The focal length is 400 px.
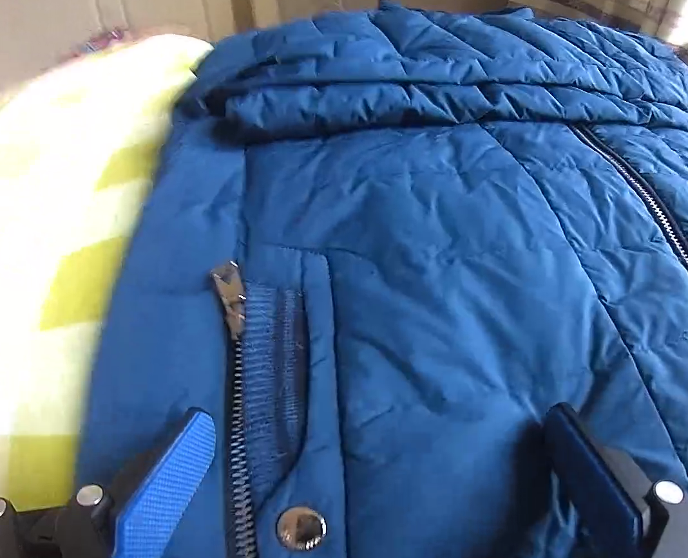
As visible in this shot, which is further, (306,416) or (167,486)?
(306,416)

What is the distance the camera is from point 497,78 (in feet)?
0.690

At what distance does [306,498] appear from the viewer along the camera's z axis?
9.5cm

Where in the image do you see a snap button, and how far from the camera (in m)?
(301, 528), 0.089 m

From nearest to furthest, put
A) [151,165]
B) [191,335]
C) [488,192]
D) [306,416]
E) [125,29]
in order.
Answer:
[306,416] → [191,335] → [488,192] → [151,165] → [125,29]

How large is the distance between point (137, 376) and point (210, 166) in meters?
0.118

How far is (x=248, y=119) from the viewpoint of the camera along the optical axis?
202 mm

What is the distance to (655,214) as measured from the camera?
0.147 m

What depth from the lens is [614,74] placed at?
0.220 m

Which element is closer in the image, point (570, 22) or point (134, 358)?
point (134, 358)

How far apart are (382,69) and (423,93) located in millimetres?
28

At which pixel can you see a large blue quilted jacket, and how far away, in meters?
(445, 276), 0.132 meters

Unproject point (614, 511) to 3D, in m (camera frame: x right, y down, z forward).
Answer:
(0.055, 0.048, 0.057)

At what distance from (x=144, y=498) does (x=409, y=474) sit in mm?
66

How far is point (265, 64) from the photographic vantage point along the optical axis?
214mm

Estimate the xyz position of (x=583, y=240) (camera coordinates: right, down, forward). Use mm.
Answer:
(95, -17, 137)

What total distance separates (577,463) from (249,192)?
168 mm

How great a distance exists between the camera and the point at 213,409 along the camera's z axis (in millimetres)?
116

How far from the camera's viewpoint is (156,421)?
11.3 cm

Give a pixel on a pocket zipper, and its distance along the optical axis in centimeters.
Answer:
[236,392], 11.9 centimeters
